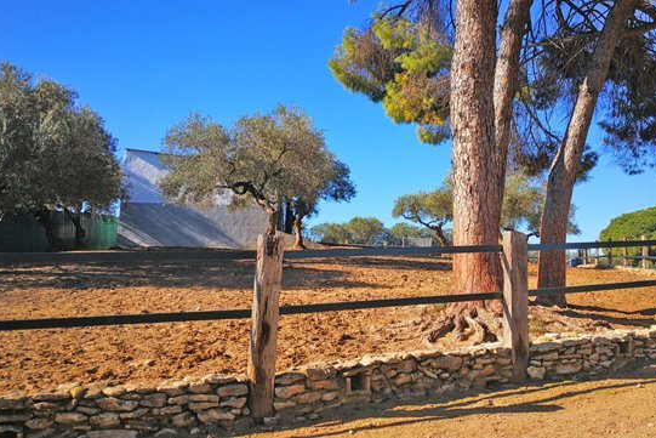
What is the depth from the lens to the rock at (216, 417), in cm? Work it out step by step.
Opposite edges: (198, 418), (234, 414)
Actual size parallel to the image plane ≈ 28.2 cm
Apparent size = sqrt((234 - 198)^2 + (418 - 414)^2) = 36 px
Focal length ≈ 510 px
Distance from the camera = focal length * actual size / apparent size = 510 * 28.2 / 36 = 399.5 cm
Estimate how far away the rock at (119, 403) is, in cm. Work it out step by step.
Opposite edges: (94, 401), (137, 406)
Actual size parallel to the image plane ≈ 32.3 cm
Apparent size = sqrt((137 - 94)^2 + (406 - 401)^2) = 43 px
Distance from the camera = focal length * actual size / apparent size = 510 * 32.3 / 43 = 383.1 cm
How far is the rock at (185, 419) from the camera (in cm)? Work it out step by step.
Opposite edges: (172, 423), (194, 416)
Actual size parallel to the image plane ≈ 17.8 cm
Apparent size = sqrt((194 - 172)^2 + (423 - 416)^2) = 23 px
Distance from the camera = focal length * actual size / apparent size = 510 * 17.8 / 23 = 394.7 cm
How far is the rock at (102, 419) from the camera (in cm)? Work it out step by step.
Opposite edges: (89, 421), (120, 419)
Actual size parallel to the image plane ≈ 22.3 cm
Apparent size = sqrt((120 - 89)^2 + (421 - 419)^2) = 31 px
Distance from the camera = focal length * actual size / apparent size = 510 * 22.3 / 31 = 366.9 cm
